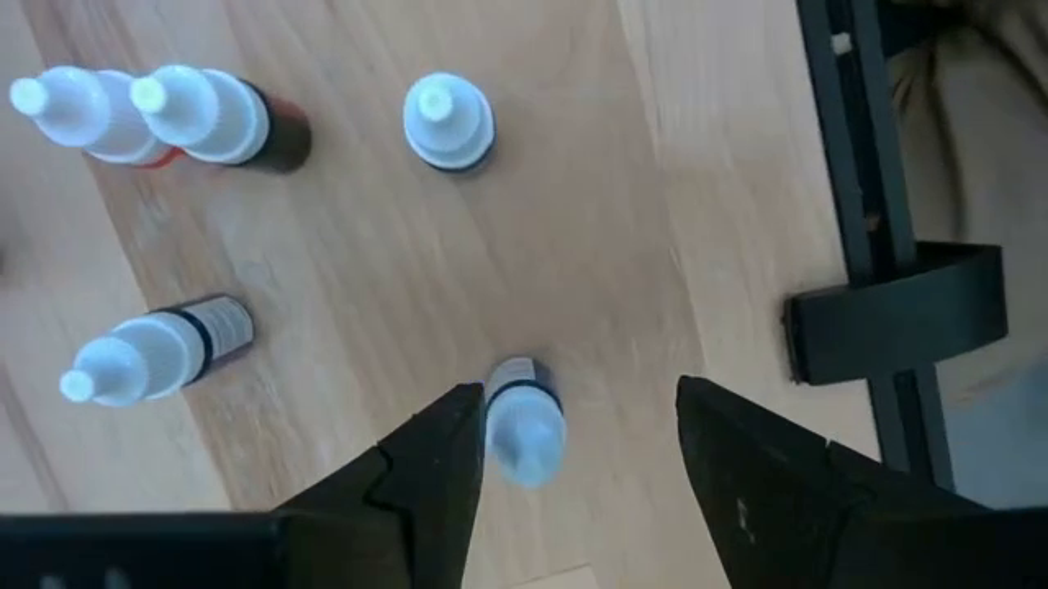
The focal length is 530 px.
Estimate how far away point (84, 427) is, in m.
0.145
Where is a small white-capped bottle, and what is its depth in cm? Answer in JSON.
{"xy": [166, 346], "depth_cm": 10.9}
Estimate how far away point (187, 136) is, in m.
0.094
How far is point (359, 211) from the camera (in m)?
0.138
